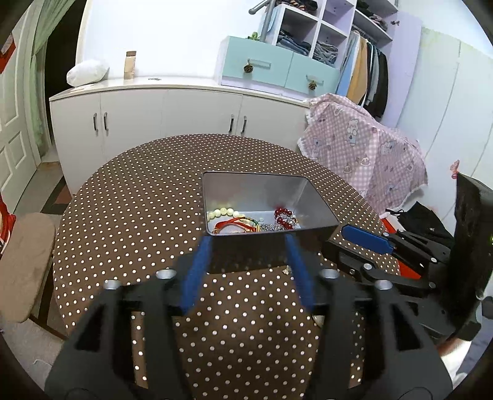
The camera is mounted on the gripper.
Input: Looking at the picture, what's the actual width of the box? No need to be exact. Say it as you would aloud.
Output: Sixteen centimetres
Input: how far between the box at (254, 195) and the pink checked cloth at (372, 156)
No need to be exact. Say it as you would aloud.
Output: Seventy-one centimetres
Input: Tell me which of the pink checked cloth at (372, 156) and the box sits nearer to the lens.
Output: The box
